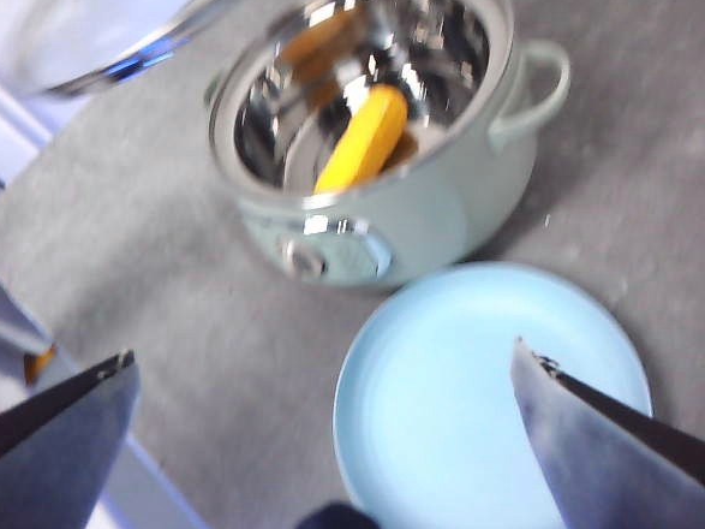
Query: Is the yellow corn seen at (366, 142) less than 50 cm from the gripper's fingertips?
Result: yes
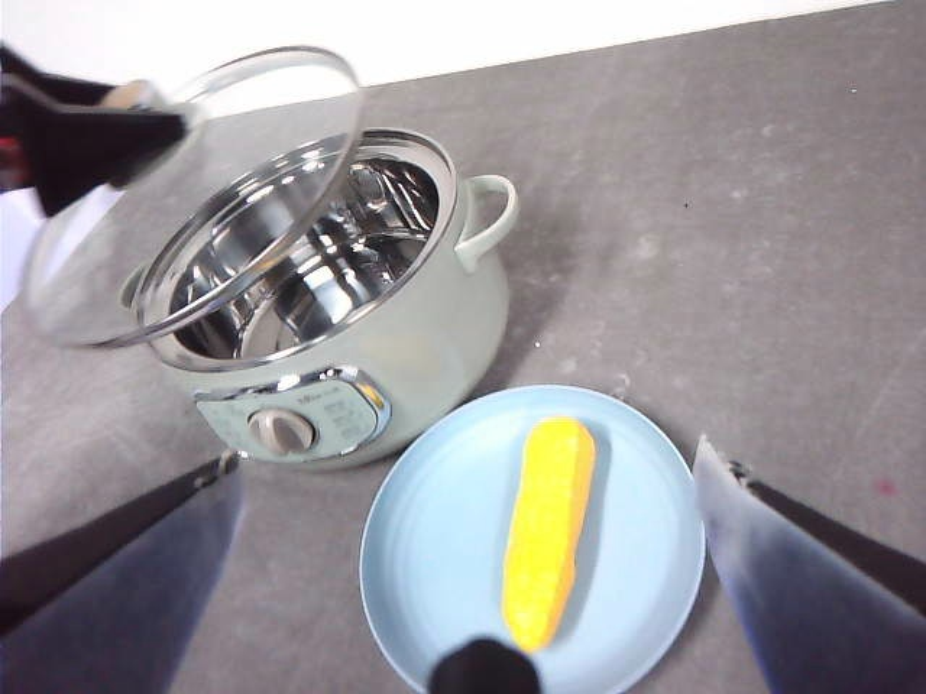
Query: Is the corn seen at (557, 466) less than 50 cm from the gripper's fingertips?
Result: yes
